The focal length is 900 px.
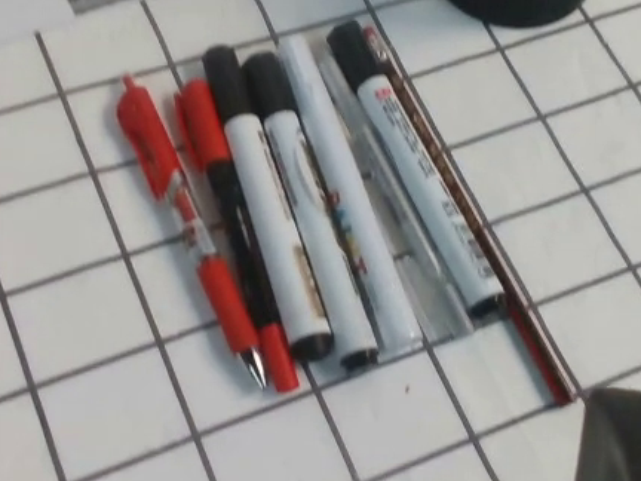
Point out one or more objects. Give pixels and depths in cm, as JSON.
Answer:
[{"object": "pens", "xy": [293, 226], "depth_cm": 36.4}]

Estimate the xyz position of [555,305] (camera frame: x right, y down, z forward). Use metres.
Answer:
(0.098, 0.027, 0.376)

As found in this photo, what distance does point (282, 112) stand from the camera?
0.386 meters

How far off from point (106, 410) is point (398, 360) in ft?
0.378

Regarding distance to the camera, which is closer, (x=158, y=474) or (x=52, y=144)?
(x=158, y=474)

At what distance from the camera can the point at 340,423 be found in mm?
347

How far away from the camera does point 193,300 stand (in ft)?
1.199

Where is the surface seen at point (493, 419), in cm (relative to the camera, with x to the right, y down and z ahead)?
(6.8, 7.0, 35.3)

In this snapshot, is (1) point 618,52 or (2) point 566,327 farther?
(1) point 618,52

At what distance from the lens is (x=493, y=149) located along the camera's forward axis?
406 mm

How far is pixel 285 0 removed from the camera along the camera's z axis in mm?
430

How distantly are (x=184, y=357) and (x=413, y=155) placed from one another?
0.127 m

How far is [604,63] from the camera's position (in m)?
0.431

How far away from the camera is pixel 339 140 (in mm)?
384

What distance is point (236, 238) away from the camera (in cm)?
36.8

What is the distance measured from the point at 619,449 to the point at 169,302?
0.284 metres

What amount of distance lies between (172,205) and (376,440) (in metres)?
0.125

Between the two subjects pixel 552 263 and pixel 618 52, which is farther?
pixel 618 52
